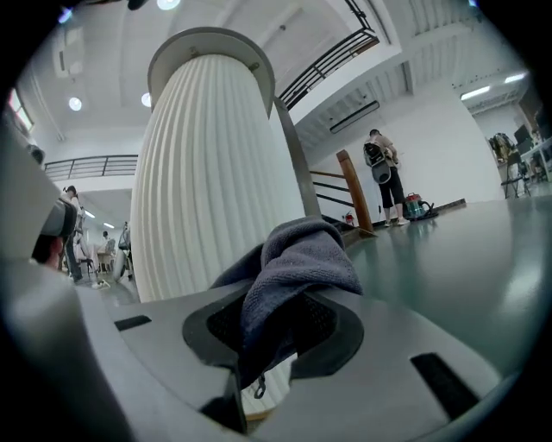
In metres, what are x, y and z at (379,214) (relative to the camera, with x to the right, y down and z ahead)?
(2.152, -0.076, 2.290)

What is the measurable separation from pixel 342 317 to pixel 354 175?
2046 mm

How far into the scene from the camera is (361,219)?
1595 millimetres

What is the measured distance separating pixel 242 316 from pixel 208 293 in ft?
0.094

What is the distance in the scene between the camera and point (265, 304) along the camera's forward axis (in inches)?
2.82

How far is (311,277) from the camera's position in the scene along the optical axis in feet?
0.255

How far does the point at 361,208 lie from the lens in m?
1.581

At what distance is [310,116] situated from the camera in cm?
218.4

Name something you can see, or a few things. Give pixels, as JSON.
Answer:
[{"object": "dark grey-blue cloth", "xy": [293, 268]}]

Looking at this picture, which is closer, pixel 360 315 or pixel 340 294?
pixel 360 315

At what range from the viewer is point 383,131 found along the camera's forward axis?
191.7 centimetres

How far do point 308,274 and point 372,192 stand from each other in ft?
10.110

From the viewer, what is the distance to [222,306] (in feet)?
0.203

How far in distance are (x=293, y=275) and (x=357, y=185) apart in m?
1.989

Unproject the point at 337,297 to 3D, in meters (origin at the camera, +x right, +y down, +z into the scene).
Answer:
(0.037, 0.048, 0.068)

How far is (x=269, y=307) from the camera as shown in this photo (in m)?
0.071
